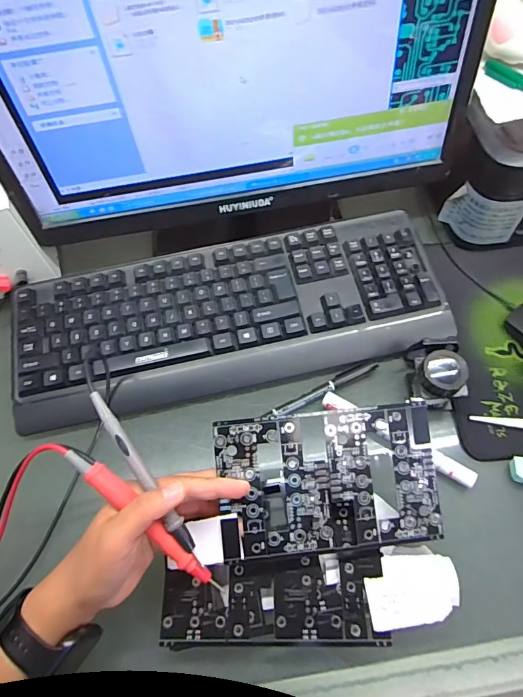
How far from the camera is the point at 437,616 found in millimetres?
305

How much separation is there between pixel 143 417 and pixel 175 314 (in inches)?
4.18

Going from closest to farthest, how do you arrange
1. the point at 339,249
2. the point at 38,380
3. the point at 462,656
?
the point at 462,656
the point at 38,380
the point at 339,249

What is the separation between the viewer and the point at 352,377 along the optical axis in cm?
42.7

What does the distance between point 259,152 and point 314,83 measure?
74 mm

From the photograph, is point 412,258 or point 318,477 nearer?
point 318,477

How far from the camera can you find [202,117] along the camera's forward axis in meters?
0.384

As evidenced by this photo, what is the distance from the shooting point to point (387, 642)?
1.005 feet

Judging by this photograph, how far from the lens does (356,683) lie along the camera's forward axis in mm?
319

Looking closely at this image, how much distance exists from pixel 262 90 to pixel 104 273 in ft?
0.768

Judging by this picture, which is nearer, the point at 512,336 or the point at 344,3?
the point at 344,3

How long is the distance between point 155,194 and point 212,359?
0.175 meters

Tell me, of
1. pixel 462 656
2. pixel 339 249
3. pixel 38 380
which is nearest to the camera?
pixel 462 656

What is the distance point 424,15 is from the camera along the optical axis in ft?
1.136

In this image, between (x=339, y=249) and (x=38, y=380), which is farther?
(x=339, y=249)

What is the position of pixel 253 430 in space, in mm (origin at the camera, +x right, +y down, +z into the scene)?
(-6, 62, 330)

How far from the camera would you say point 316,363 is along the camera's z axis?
429mm

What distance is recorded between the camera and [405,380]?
43.0cm

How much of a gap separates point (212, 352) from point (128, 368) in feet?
0.262

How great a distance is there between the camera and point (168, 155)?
0.406 m

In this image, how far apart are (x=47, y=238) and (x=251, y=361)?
0.815 ft

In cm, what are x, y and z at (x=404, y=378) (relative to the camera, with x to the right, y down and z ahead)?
(14.1, 2.9, 43.1)

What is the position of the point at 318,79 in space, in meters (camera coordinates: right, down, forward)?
(0.048, -0.230, 0.373)
